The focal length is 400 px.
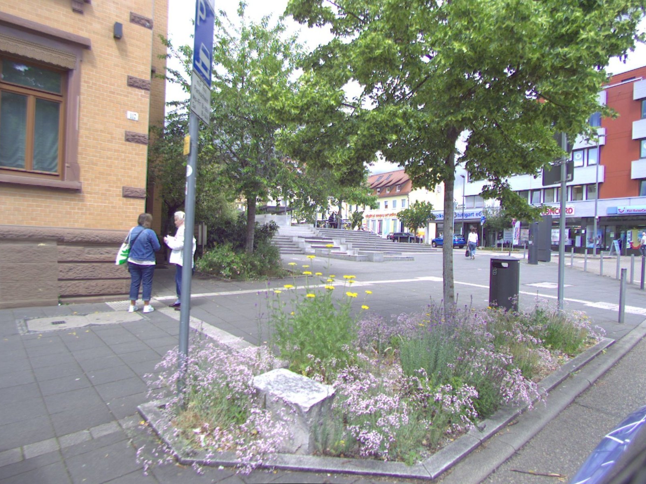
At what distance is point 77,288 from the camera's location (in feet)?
23.3

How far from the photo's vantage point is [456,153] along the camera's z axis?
18.1ft

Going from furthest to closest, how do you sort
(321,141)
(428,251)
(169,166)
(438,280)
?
(428,251)
(438,280)
(169,166)
(321,141)

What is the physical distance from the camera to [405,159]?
17.4ft

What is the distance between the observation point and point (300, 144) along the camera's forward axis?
477 cm

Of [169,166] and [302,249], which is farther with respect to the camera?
[302,249]

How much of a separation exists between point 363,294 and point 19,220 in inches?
266

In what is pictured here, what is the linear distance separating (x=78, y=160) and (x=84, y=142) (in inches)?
14.0

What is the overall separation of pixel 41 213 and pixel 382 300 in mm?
6630

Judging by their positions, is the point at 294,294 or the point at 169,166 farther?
the point at 169,166

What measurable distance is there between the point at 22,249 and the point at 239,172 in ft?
16.7

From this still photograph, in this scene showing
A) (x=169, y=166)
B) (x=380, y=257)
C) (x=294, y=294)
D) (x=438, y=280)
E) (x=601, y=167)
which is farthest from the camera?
(x=601, y=167)

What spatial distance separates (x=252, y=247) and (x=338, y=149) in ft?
27.1

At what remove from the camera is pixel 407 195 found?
218 ft

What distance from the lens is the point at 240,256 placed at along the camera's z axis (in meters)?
10.5

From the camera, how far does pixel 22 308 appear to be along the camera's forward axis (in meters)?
6.35

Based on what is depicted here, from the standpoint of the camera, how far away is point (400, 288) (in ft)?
32.7

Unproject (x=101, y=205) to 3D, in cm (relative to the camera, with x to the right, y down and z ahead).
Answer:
(-423, -67, 740)

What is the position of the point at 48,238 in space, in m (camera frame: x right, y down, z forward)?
(-4.88, -0.05, 6.82)

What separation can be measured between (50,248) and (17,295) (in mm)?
933

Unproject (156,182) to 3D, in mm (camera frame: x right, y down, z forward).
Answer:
(-5252, -1817, 12324)

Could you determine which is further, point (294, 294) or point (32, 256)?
point (294, 294)

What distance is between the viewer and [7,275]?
21.6 feet
